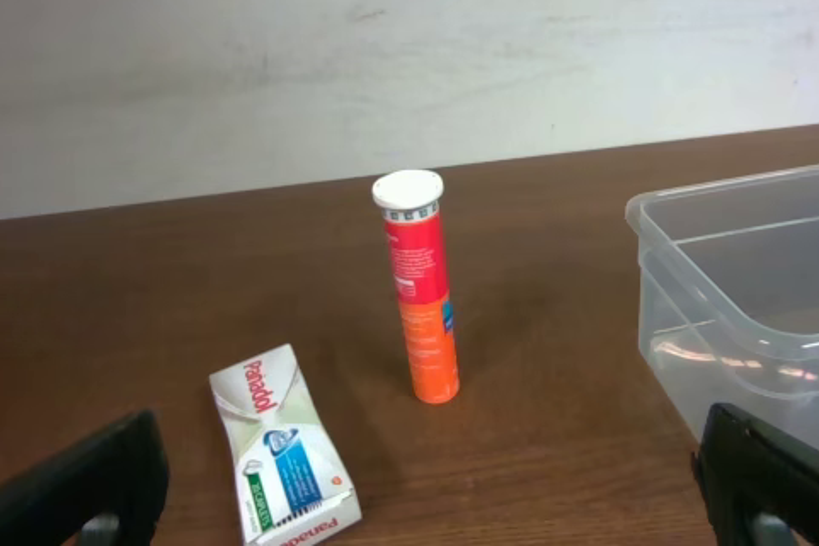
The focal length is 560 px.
down or up in the image to keep the gripper away from the box @ [293, 485]? Answer: up
Answer down or up: on screen, which way is the white cap @ [407, 189] from the box @ [293, 485]? Answer: up
which way from the box @ [293, 485] is the gripper in the image, left or right? Answer: right
Tell me: does a rightward step of the gripper take it away from the white cap @ [407, 189]? Return a boolean. Answer: true
